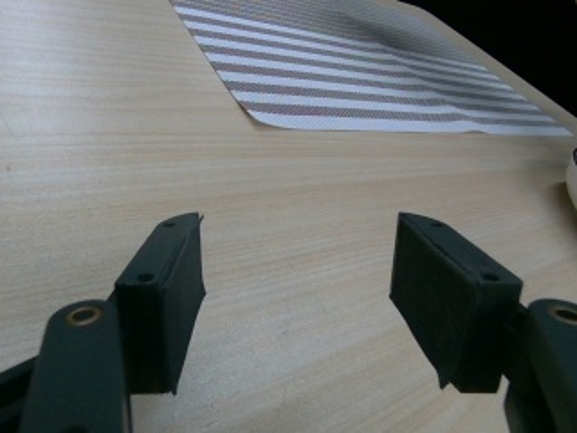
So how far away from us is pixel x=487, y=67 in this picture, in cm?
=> 54.4 centimetres
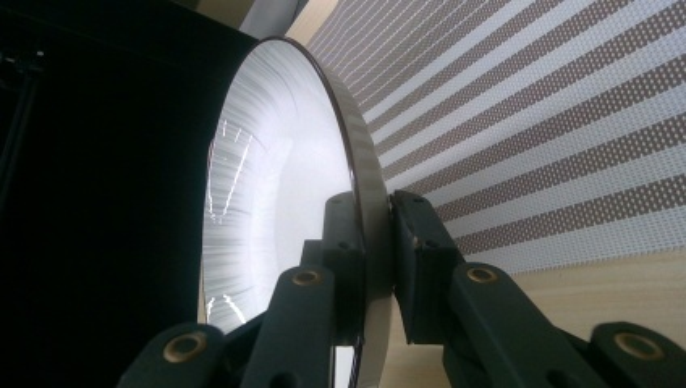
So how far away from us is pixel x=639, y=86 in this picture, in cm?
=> 14.9 centimetres
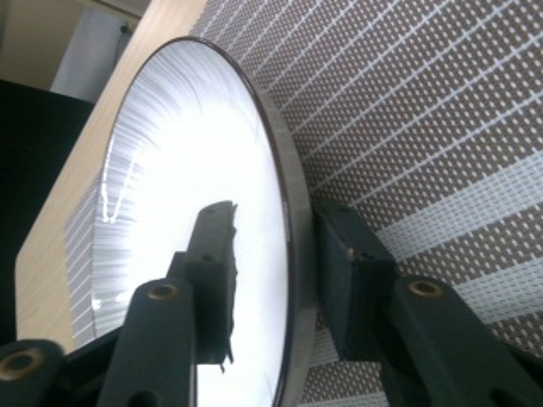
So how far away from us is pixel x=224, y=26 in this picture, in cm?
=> 19.0 centimetres
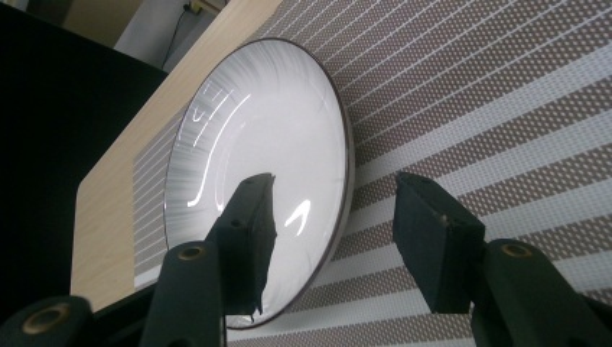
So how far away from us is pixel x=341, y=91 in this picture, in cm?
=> 19.9 centimetres
